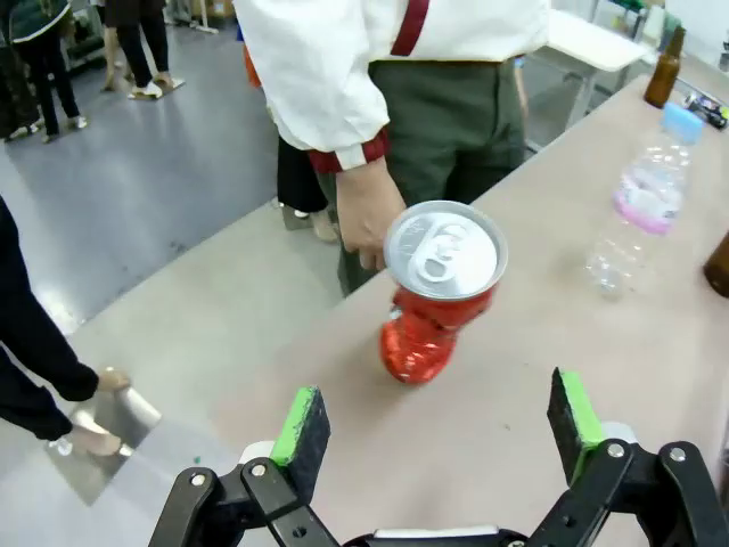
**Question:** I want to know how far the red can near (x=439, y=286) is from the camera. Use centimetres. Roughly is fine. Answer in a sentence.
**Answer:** The camera is separated from the red can near (x=439, y=286) by 17 centimetres.

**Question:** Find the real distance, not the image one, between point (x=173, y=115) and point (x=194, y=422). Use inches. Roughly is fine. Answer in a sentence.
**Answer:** Going straight from point (x=173, y=115) to point (x=194, y=422) covers 69 inches.

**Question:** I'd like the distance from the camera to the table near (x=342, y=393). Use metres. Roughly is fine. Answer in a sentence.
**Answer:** The estimated depth of the table near (x=342, y=393) from the camera is 0.26 metres.

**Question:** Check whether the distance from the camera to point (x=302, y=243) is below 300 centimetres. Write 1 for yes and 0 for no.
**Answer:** 1

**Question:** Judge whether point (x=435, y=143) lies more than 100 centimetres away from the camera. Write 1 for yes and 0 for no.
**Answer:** 0

